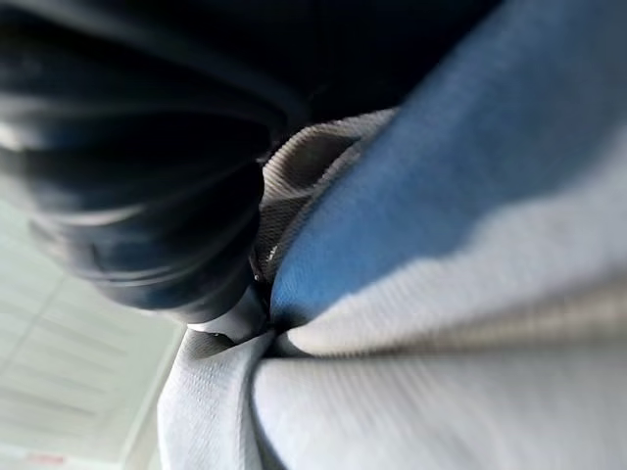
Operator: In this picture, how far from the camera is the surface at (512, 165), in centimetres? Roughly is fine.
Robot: 6 cm.
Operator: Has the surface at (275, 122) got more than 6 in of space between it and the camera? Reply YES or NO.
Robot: NO.
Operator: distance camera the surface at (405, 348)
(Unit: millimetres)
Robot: 77 mm.
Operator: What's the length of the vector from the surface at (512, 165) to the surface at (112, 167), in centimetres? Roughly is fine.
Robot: 7 cm.
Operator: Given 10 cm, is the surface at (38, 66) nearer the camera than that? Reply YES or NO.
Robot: YES.
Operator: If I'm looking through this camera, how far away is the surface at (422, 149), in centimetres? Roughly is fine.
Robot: 7 cm.
